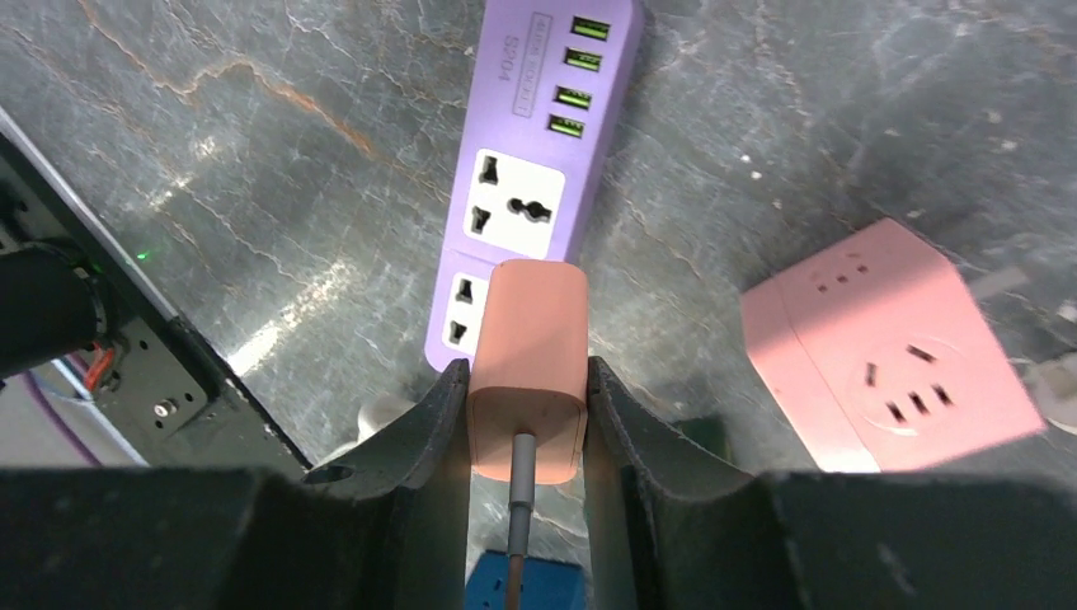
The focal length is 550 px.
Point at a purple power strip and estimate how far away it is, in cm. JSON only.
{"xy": [559, 47], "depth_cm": 18.0}
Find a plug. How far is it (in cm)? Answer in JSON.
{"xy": [876, 355], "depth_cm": 15.7}
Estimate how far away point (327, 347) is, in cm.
29.4
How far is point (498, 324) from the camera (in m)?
0.130
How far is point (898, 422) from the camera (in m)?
0.161
